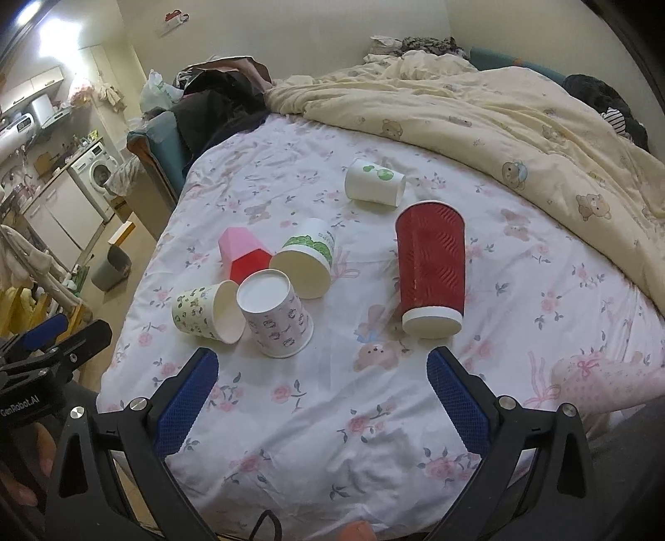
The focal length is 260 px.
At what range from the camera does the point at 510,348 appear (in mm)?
195

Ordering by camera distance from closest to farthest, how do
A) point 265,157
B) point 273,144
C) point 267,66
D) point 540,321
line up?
point 540,321
point 265,157
point 273,144
point 267,66

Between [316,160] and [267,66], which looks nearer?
[316,160]

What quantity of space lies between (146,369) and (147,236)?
5.215ft

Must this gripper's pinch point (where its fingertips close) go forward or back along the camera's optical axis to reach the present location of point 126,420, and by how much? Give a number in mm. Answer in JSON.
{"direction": "back", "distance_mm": 75}

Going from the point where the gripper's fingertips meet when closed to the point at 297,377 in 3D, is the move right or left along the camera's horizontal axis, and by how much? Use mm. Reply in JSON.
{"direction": "left", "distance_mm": 26}

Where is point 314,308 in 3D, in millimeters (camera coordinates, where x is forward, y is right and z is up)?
(293, -9, -36)

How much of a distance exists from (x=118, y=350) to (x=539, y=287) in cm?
55.4

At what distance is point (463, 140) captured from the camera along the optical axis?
365 millimetres

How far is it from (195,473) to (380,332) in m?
0.24

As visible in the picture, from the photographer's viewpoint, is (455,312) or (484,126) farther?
(484,126)

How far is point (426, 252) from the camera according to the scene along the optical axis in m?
0.23

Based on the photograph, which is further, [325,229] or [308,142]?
[308,142]

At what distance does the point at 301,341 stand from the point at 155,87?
4.318ft

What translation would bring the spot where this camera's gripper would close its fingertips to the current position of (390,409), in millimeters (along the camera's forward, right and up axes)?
(65, 57, -77)

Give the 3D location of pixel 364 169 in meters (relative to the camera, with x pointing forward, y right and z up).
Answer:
(0.360, 0.064, 0.163)

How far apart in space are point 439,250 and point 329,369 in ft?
0.52

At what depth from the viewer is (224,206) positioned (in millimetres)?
454

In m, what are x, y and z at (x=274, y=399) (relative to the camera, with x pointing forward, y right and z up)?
(0.228, -0.047, -0.120)

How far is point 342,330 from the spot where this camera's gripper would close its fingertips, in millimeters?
138

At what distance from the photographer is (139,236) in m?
1.50

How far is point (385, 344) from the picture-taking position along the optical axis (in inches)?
9.45

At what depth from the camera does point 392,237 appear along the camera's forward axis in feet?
1.11

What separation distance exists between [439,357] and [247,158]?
2.065ft

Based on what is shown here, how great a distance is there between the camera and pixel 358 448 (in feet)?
0.58

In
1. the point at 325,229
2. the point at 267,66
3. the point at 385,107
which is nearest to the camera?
the point at 325,229

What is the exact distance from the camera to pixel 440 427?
0.17 m
